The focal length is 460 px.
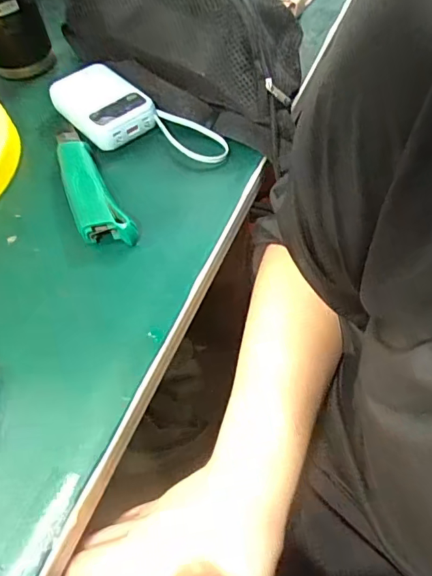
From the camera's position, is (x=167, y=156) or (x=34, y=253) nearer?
(x=34, y=253)

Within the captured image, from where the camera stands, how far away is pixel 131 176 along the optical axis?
41.2 cm

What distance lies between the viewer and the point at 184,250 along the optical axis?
366 mm

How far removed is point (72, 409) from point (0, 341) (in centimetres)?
7.8

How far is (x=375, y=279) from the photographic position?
228 millimetres

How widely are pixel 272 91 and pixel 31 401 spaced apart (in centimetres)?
30.8

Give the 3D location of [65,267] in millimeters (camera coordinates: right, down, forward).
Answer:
(-115, -12, 362)

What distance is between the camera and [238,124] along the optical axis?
0.425m

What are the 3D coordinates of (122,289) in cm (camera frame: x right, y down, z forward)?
(-6.8, 0.5, 34.6)

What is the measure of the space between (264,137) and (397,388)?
0.274 metres

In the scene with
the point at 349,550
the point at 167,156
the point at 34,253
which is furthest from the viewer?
the point at 167,156

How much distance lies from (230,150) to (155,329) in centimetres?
18.8

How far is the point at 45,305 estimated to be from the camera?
33.9 cm

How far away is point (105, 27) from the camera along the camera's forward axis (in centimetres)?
48.2

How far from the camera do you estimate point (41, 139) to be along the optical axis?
0.458m

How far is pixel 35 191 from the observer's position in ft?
1.355

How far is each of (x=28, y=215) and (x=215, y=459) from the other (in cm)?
25.6

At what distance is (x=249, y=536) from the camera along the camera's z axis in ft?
0.822

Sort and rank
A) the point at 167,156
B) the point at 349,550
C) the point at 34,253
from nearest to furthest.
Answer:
1. the point at 349,550
2. the point at 34,253
3. the point at 167,156

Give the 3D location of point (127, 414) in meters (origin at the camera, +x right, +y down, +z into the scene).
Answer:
(-0.054, 0.081, 0.281)

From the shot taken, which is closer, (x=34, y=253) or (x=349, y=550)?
(x=349, y=550)

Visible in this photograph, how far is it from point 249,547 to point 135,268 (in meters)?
0.210
